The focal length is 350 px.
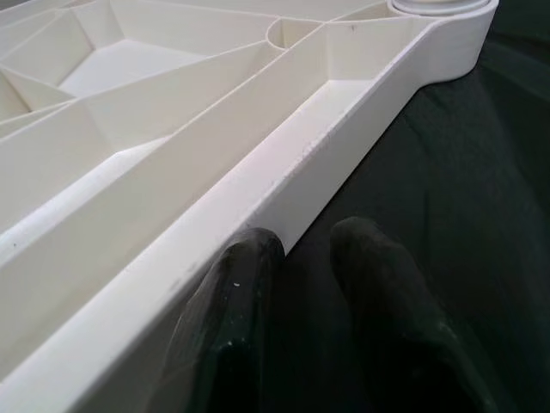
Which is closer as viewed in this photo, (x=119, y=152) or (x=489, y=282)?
(x=489, y=282)

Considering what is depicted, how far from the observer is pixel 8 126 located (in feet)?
0.49

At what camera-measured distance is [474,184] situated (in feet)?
0.45

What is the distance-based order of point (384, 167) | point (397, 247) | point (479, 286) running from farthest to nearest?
1. point (384, 167)
2. point (479, 286)
3. point (397, 247)

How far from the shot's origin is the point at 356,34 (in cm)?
18.3

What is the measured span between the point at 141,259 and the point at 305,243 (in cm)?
6.0

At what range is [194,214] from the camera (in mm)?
139

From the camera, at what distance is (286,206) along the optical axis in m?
0.10

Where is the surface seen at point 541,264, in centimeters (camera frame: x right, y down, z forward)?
(8.5, 2.0, 11.0)

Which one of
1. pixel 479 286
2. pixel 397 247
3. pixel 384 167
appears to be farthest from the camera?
pixel 384 167

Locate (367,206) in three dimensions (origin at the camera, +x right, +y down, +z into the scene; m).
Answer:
(0.036, 0.001, 0.134)

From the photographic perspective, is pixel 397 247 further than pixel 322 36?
No

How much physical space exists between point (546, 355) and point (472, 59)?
0.15 m

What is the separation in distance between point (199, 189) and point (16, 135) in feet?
0.26

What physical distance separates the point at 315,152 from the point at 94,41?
24.1 centimetres

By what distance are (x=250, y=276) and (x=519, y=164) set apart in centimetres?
13.1

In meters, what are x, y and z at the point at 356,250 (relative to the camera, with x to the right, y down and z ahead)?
(0.019, 0.011, 0.079)

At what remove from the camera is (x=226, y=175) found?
6.11 inches

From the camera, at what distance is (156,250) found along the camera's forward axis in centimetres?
12.8

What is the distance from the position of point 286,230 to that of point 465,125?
110 millimetres

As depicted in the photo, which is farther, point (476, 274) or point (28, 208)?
point (28, 208)

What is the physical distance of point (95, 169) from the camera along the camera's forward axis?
0.17 m

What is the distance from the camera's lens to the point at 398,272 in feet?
0.22
